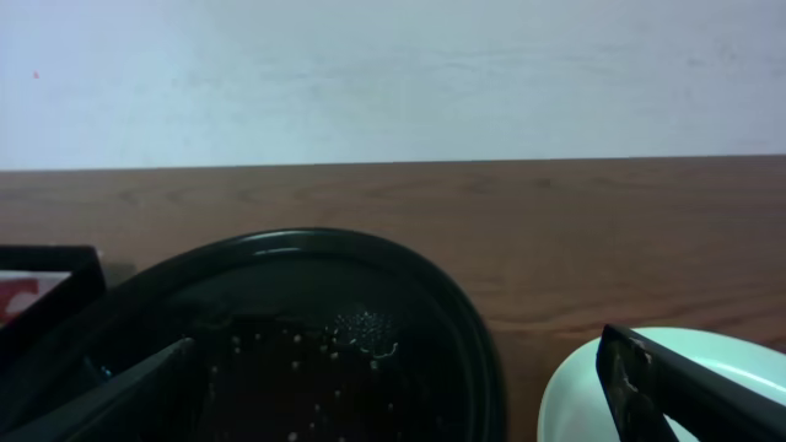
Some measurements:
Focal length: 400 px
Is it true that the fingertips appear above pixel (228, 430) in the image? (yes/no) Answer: Yes.
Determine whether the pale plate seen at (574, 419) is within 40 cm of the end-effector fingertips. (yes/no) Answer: Yes.
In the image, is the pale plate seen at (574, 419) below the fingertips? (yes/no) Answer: Yes.
